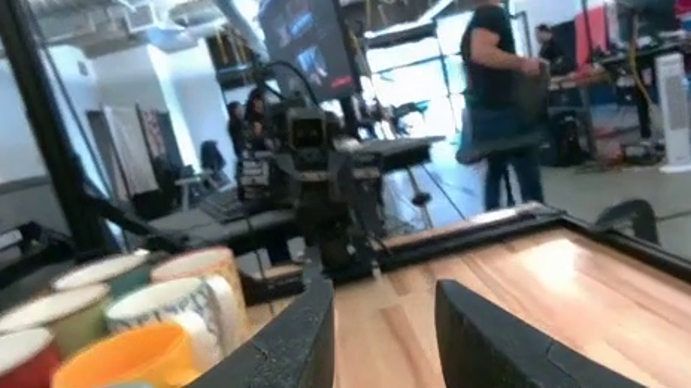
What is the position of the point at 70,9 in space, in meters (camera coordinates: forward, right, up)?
(4.796, -2.694, 1.805)

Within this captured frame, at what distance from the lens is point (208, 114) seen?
5840 millimetres

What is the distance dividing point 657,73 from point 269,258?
14.559 feet

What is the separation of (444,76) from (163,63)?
127.24 inches

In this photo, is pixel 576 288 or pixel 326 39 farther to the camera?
pixel 326 39

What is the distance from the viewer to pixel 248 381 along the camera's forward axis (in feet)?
0.201

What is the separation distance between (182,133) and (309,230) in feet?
17.683

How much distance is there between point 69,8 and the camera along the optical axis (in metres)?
4.762

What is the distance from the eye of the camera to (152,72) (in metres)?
5.648

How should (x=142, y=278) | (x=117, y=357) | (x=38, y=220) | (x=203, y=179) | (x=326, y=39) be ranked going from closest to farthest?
(x=117, y=357) < (x=142, y=278) < (x=326, y=39) < (x=38, y=220) < (x=203, y=179)

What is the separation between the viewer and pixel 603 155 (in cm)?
493.7

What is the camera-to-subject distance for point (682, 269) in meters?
0.530

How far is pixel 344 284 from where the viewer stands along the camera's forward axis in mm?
758

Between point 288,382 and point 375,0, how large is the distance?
5.912 metres

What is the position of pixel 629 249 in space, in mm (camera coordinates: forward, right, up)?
(622, 368, -73)

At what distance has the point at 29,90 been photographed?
71.5 cm
